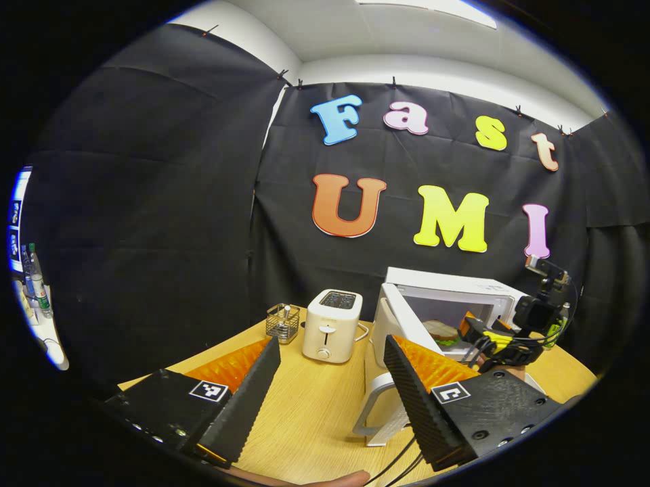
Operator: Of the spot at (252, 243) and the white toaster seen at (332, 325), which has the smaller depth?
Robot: The white toaster seen at (332, 325).
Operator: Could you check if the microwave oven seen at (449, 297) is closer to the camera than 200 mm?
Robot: No.
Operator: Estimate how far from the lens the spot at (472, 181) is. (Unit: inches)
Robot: 29.1 in.
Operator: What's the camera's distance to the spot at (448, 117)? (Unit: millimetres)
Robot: 741 mm.
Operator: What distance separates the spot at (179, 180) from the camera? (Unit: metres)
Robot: 0.604 m.
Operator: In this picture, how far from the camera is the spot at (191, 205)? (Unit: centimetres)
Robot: 66.4 cm.
